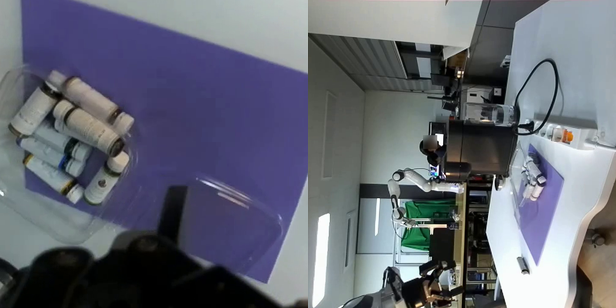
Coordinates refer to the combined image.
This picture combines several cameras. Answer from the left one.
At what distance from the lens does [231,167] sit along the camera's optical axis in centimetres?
46.7

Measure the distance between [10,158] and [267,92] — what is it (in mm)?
333

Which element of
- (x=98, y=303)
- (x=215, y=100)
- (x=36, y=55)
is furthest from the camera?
(x=36, y=55)

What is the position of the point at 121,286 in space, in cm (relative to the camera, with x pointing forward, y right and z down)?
(11.5, -0.8, 3.3)

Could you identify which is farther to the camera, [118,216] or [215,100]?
[118,216]

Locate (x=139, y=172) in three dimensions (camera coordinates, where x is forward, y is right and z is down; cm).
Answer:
(52.2, -1.5, 2.1)

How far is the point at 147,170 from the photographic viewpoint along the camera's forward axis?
0.517 meters

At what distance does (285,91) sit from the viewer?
1.329 ft

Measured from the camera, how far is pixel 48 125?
51.6 centimetres

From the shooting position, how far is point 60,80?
0.481m

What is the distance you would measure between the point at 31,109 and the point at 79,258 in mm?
402

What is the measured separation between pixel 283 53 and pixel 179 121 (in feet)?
0.431

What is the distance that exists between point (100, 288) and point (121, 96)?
384 mm

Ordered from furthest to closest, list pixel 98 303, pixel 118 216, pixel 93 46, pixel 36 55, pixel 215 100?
pixel 118 216 → pixel 36 55 → pixel 93 46 → pixel 215 100 → pixel 98 303

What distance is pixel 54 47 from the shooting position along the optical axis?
49.3 cm

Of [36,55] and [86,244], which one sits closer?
[36,55]

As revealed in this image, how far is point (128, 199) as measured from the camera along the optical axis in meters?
0.549

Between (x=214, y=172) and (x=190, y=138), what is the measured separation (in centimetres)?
4.5

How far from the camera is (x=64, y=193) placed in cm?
55.6

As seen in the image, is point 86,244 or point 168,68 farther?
point 86,244

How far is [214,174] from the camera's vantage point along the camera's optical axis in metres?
0.480

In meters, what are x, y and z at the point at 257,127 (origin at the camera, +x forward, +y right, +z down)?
(0.434, 0.102, -0.026)

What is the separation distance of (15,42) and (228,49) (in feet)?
0.783
